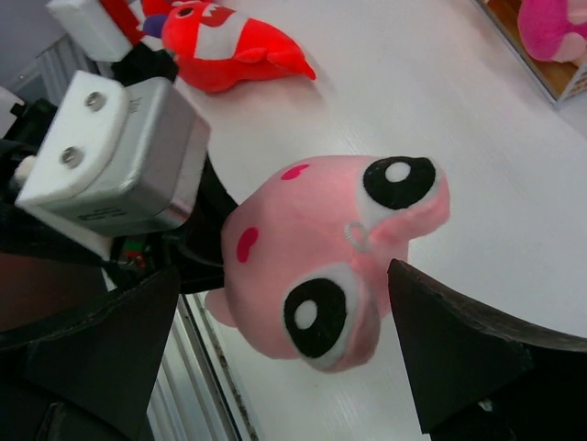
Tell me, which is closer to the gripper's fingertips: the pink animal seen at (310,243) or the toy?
pink animal
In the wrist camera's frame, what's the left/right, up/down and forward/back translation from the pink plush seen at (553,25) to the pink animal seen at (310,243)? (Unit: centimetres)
21.8 to the left, 18.0 down, 16.6 back
